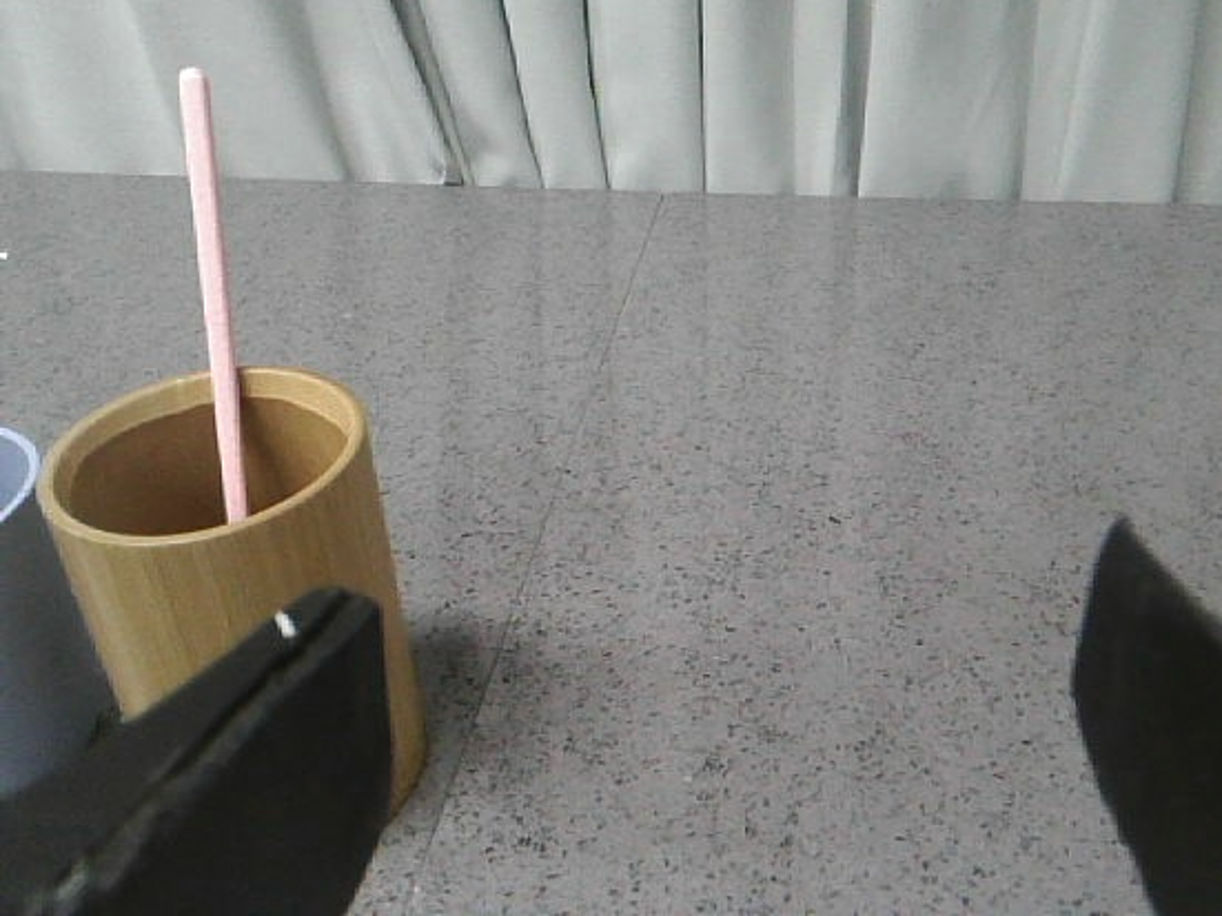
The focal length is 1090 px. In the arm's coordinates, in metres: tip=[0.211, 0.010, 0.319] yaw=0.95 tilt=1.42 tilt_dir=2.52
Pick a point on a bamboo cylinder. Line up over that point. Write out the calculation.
Bamboo cylinder: at (169, 582)
Where the gripper would land: below the picture
Error right in the picture ≈ -0.138 m
Error up in the picture ≈ 0.121 m
Picture right, in the arm's axes = (cos(yaw), sin(yaw)) = (cos(0.95), sin(0.95)) = (0.582, 0.813)
Picture up, in the arm's axes = (-sin(yaw), cos(yaw)) = (-0.813, 0.582)
Move = error right * picture right + error up * picture up = -0.138 * (0.582, 0.813) + 0.121 * (-0.813, 0.582) = (-0.179, -0.042) m
New position = tip + move = (0.211, 0.010) + (-0.179, -0.042) = (0.032, -0.032) m
Distance to move = sqrt((-0.179)^2 + (-0.042)^2) = 0.184 m
Lined up to begin with (within 0.02 m)? 0.184 >= 0.02, so no
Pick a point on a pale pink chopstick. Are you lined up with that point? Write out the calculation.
Pale pink chopstick: at (194, 89)
Where the gripper would land: below the picture
Error right in the picture ≈ -0.151 m
Error up in the picture ≈ 0.230 m
Picture right, in the arm's axes = (cos(yaw), sin(yaw)) = (cos(0.95), sin(0.95)) = (0.582, 0.813)
Picture up, in the arm's axes = (-sin(yaw), cos(yaw)) = (-0.813, 0.582)
Move = error right * picture right + error up * picture up = -0.151 * (0.582, 0.813) + 0.230 * (-0.813, 0.582) = (-0.275, 0.011) m
New position = tip + move = (0.211, 0.010) + (-0.275, 0.011) = (-0.064, 0.021) m
Distance to move = sqrt((-0.275)^2 + 0.011^2) = 0.275 m
Lined up (within 0.02 m)? 0.275 >= 0.02, so no
